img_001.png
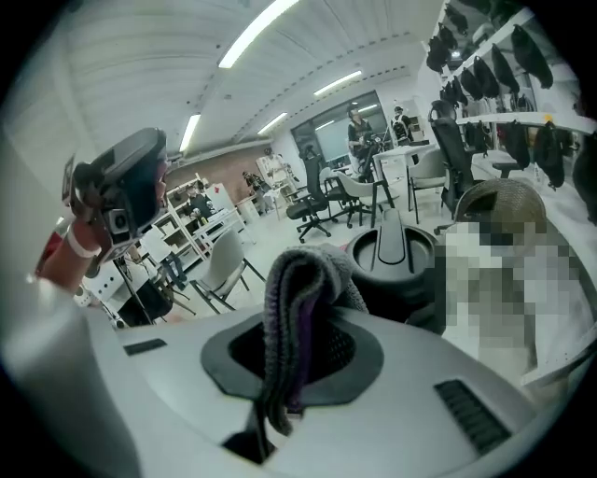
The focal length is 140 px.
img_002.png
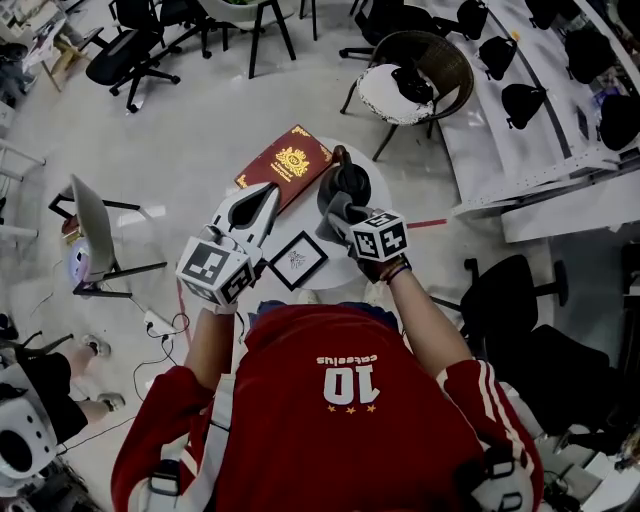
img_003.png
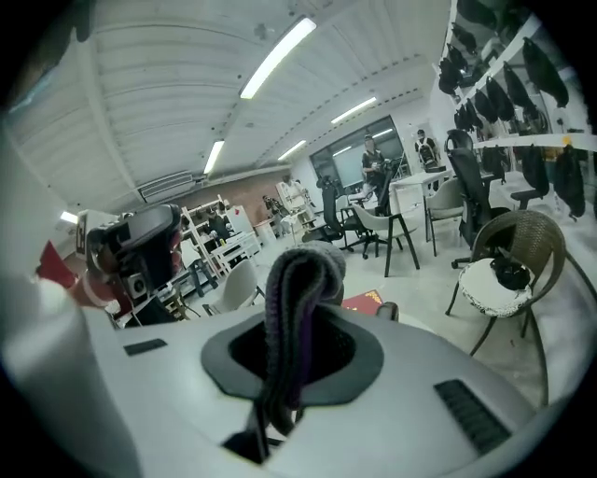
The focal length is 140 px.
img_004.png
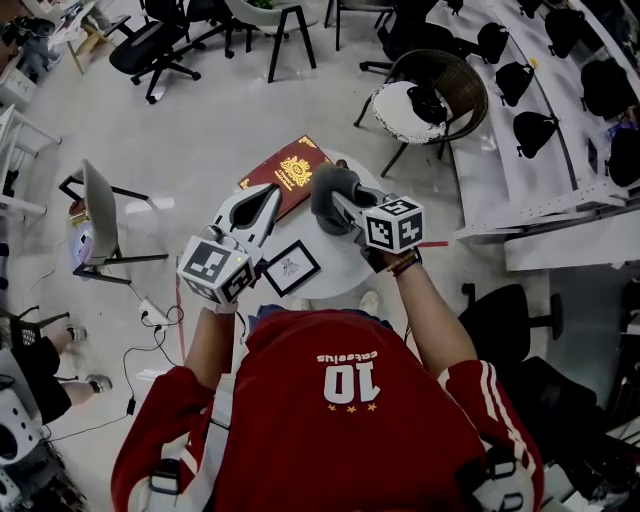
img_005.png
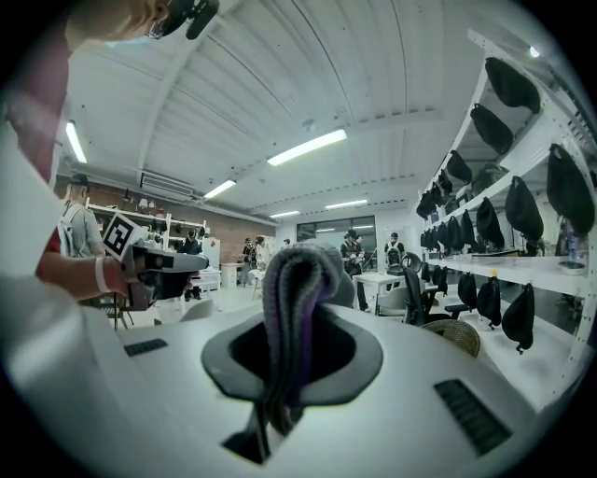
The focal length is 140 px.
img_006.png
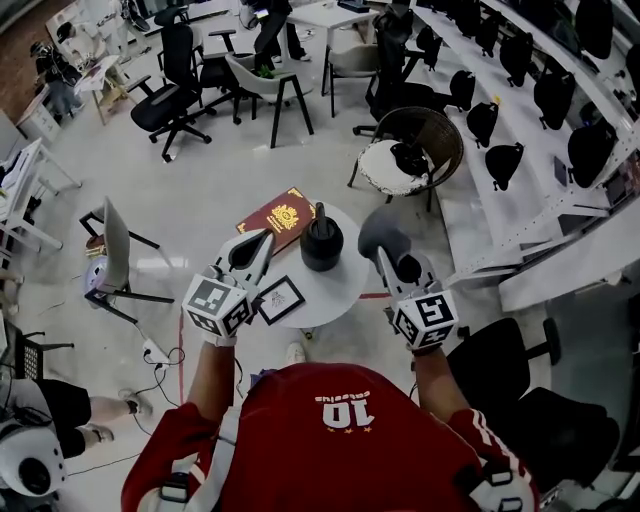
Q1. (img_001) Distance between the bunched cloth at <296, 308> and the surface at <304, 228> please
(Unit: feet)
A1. 7.7 ft

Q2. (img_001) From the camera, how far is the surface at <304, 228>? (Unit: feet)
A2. 7.9 ft

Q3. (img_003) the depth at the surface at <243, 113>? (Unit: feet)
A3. 6.0 ft

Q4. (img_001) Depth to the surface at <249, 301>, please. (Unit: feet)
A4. 4.6 ft

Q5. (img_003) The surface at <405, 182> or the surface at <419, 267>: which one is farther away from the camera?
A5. the surface at <405, 182>

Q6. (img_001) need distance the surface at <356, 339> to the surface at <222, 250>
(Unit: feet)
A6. 3.2 ft

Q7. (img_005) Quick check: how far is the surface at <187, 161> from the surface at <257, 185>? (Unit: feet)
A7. 5.8 ft

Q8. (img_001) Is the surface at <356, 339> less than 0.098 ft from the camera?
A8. no

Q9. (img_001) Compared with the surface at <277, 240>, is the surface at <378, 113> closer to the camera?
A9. no

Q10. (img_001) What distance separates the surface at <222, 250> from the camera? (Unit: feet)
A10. 2.9 ft

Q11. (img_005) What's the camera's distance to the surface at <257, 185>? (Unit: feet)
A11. 11.6 ft

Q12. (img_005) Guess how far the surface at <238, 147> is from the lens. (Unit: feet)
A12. 6.9 ft

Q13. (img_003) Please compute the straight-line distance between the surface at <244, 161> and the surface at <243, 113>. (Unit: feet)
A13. 8.4 ft

